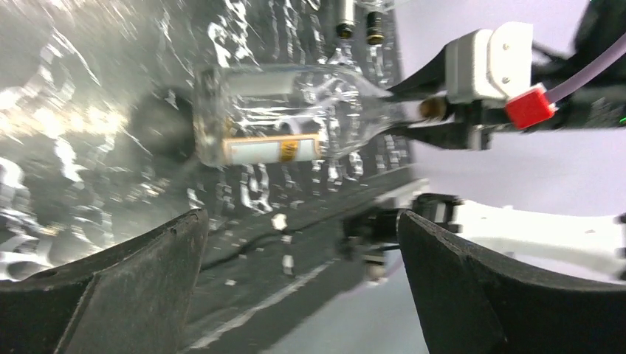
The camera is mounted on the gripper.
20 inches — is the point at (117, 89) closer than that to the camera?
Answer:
yes
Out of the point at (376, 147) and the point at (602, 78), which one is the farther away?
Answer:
point at (376, 147)
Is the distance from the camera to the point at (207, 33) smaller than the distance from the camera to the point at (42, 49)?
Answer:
no
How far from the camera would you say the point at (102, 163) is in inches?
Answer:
9.9
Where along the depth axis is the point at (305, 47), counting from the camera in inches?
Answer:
18.3
